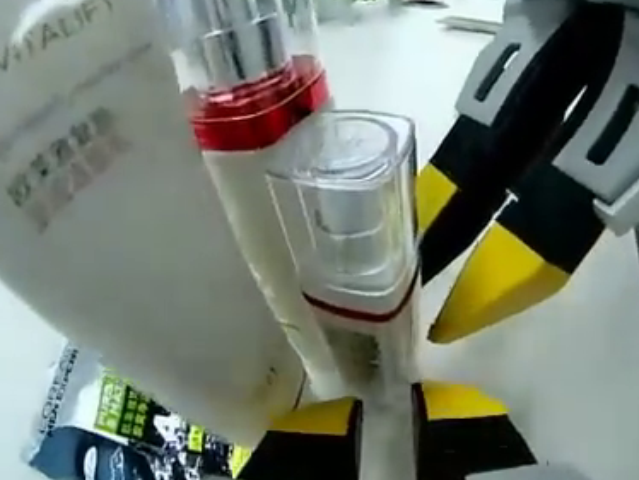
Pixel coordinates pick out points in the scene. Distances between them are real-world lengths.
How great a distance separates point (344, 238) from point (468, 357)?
119 millimetres

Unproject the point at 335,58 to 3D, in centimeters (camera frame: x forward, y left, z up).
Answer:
(51.5, -1.8, 28.1)

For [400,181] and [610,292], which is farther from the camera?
[610,292]

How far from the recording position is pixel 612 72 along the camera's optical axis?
0.07m

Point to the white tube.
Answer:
[45,151]

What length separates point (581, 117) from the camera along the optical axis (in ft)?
0.25

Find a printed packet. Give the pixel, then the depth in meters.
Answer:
[128,434], 0.147 meters

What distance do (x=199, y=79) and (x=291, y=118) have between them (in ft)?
0.08

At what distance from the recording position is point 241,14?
6.9 cm

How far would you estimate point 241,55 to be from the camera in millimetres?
74

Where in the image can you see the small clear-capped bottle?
(345, 238)

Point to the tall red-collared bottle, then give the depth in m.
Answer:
(241, 67), 0.076 m

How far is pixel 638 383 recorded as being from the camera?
112 mm

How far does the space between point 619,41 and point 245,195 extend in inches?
4.61

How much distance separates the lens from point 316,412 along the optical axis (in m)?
0.10

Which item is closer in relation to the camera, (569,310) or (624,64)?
(624,64)

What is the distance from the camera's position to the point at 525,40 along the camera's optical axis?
9.4 centimetres

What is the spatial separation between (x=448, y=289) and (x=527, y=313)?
44mm

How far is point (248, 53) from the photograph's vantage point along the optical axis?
0.07m

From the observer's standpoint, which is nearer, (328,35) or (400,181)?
(400,181)

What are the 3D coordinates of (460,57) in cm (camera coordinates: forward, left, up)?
(45.5, -20.1, 27.1)
